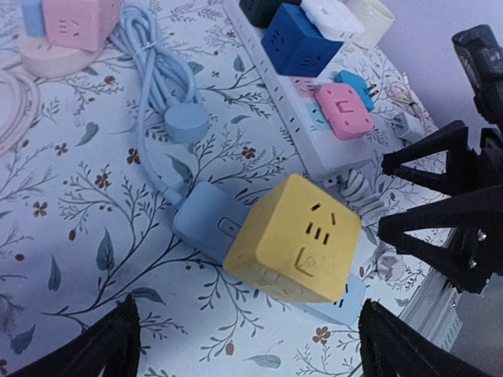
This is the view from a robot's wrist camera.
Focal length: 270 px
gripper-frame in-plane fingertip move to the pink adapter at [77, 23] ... 15.0 centimeters to the left, 14.0 centimeters up.
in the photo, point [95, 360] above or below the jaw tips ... Below.
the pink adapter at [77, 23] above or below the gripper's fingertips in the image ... Above.
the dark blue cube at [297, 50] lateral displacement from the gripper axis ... 4.7 centimeters to the right.
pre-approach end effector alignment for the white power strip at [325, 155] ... 7.2 centimeters to the right, 0.6 centimeters up.
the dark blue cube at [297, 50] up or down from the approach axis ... Up.
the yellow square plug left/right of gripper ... Right.
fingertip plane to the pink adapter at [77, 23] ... 15.2 centimeters.
